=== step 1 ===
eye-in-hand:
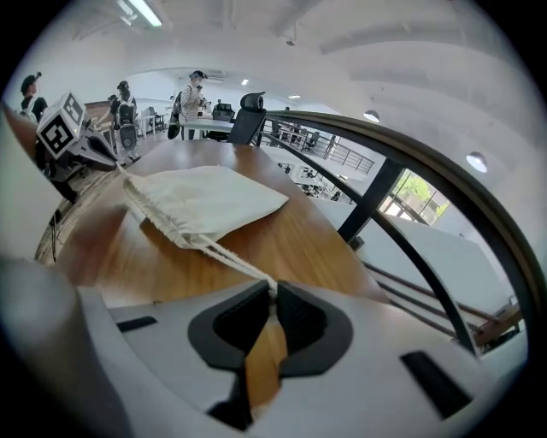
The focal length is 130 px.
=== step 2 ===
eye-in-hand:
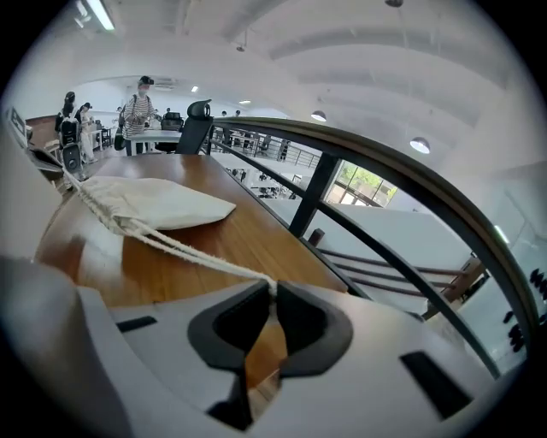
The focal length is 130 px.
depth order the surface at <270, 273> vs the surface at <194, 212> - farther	The surface at <194, 212>
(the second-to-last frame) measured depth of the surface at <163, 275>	13.1 cm
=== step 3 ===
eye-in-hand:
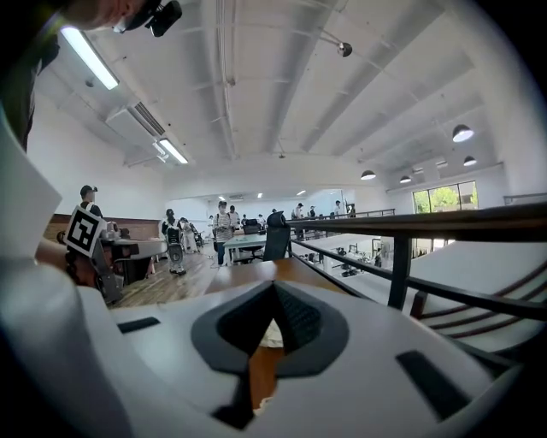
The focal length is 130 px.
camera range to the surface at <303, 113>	264.4 cm
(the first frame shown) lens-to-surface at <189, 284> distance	13.8 cm
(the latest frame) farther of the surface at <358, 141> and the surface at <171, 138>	The surface at <358, 141>
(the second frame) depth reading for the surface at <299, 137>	37.0 cm
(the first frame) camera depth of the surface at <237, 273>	16.8 cm
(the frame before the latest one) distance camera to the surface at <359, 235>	32.1 cm
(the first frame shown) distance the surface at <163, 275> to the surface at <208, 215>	11.1 cm
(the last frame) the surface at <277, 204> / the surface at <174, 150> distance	367.4 cm
